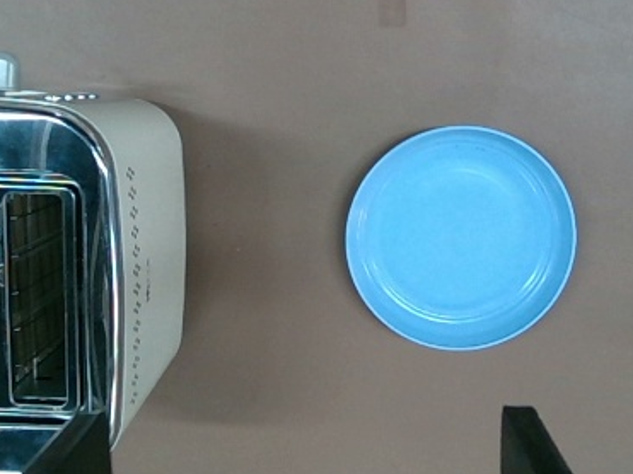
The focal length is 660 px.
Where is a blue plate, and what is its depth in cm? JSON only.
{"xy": [461, 231], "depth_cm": 58.7}
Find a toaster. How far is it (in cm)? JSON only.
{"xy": [70, 176], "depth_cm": 40.0}
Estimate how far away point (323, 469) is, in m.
0.625
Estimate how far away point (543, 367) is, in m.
0.610
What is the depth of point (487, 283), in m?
0.593
